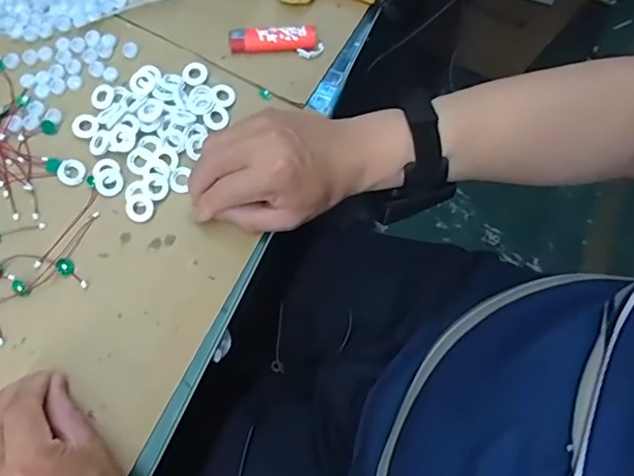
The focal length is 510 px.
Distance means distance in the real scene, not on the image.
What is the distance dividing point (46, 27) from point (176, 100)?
0.505 ft

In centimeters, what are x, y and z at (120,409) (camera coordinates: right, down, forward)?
(-14.8, 12.7, 36.7)

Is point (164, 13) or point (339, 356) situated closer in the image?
point (164, 13)

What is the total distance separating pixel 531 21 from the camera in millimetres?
1166

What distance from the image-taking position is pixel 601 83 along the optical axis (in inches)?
16.50

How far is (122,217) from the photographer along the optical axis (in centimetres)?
40.7

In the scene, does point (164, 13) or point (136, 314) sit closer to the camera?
point (136, 314)

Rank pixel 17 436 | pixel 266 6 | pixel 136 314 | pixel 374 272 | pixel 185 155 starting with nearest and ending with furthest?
pixel 17 436, pixel 136 314, pixel 185 155, pixel 266 6, pixel 374 272

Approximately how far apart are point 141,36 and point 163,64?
1.37 inches

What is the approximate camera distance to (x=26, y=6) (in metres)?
0.437

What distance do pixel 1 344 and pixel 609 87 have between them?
50.0 cm

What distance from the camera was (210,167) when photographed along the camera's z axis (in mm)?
385

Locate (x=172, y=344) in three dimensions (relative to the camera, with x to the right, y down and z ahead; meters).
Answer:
(-0.116, 0.083, 0.390)

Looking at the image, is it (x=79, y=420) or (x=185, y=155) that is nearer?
(x=79, y=420)

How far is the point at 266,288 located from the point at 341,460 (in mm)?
179

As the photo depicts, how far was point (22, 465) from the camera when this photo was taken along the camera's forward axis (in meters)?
0.283

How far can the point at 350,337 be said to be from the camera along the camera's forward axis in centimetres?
54.2

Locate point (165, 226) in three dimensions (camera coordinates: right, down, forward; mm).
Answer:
(-129, -9, 412)

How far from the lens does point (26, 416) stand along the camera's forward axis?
302mm

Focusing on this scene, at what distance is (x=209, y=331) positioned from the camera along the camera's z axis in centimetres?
40.0

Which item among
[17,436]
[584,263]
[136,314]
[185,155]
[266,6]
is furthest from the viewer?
[584,263]

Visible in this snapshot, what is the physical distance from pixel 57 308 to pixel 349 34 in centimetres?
36.7

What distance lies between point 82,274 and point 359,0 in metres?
0.367
